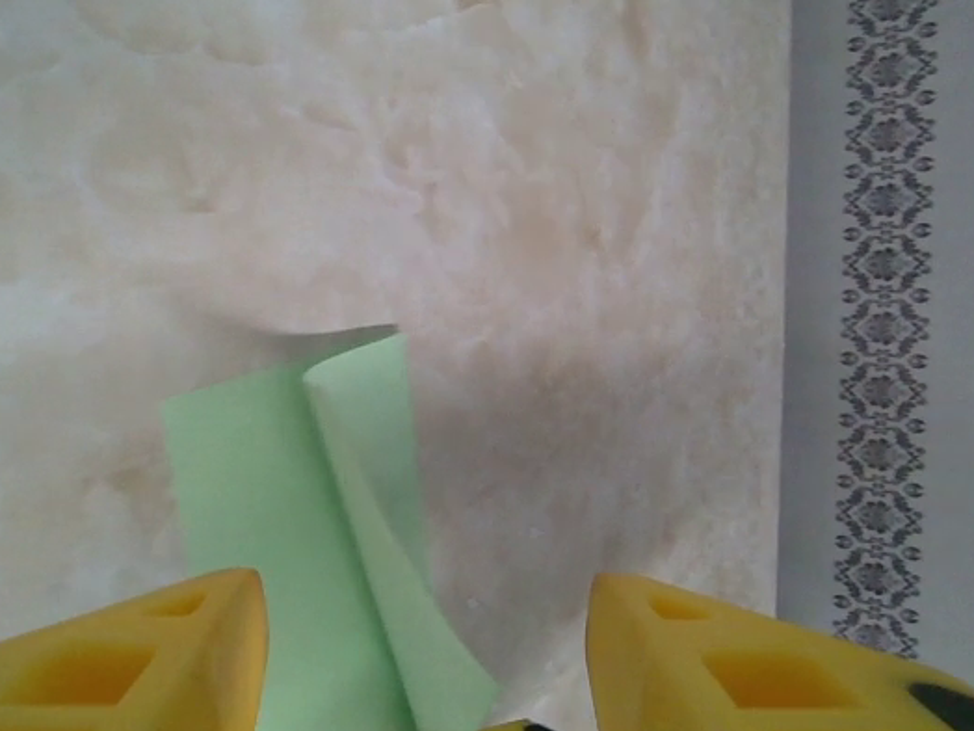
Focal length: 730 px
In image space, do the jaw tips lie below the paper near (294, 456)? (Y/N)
Y.
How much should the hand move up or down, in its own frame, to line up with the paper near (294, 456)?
0.063 m down.
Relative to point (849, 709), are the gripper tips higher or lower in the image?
Higher.
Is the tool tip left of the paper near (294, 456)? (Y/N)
N.
